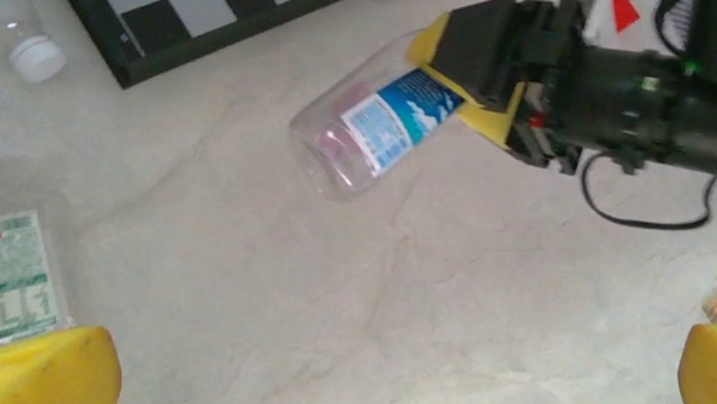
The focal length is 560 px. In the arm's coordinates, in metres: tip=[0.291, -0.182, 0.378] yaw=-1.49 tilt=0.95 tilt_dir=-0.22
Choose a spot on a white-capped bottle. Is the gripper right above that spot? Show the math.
White-capped bottle: at (3, 14)
Where the gripper would land: (199, 391)
Gap right in the image: about -0.170 m
Gap up in the image: about 0.240 m
Image right, in the arm's axes = (cos(yaw), sin(yaw)) = (cos(-1.49), sin(-1.49)) = (0.081, -0.997)
Image up, in the arm's axes = (-sin(yaw), cos(yaw)) = (0.997, 0.081)
Move = gap right * image right + gap up * image up = -0.170 * (0.081, -0.997) + 0.240 * (0.997, 0.081) = (0.226, 0.189) m
Target = tip + move = (0.291, -0.182) + (0.226, 0.189) = (0.517, 0.007) m
Length of the move = sqrt(0.226^2 + 0.189^2) = 0.295 m
Lined up (within 0.02 m)? 0.295 >= 0.02, so no
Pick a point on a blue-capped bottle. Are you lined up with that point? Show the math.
Blue-capped bottle: at (371, 122)
Where the gripper would land: (199, 391)
Gap right in the image: about 0.057 m
Gap up in the image: about 0.135 m
Image right, in the arm's axes = (cos(yaw), sin(yaw)) = (cos(-1.49), sin(-1.49)) = (0.081, -0.997)
Image up, in the arm's axes = (-sin(yaw), cos(yaw)) = (0.997, 0.081)
Move = gap right * image right + gap up * image up = 0.057 * (0.081, -0.997) + 0.135 * (0.997, 0.081) = (0.139, -0.046) m
Target = tip + move = (0.291, -0.182) + (0.139, -0.046) = (0.430, -0.228) m
Length of the move = sqrt(0.139^2 + (-0.046)^2) = 0.146 m
Lined up (within 0.02 m)? 0.146 >= 0.02, so no
